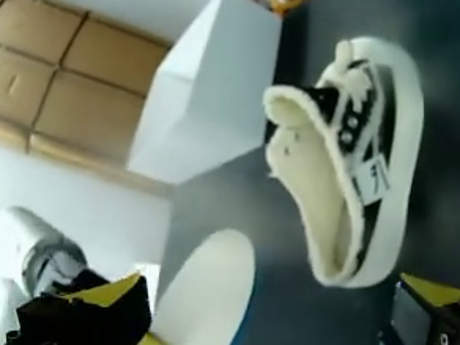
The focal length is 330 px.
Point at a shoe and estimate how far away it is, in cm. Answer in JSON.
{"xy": [344, 145], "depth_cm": 25.3}
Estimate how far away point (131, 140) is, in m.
1.454
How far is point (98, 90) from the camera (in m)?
1.416
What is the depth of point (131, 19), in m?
1.670
